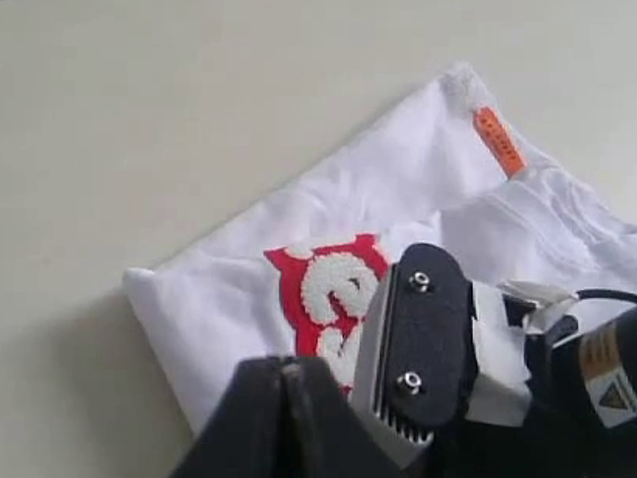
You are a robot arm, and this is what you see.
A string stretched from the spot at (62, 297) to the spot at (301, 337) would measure 139 millimeters.
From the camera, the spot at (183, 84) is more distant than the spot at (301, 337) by 96 millimeters.
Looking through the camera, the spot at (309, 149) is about 522 millimeters away.
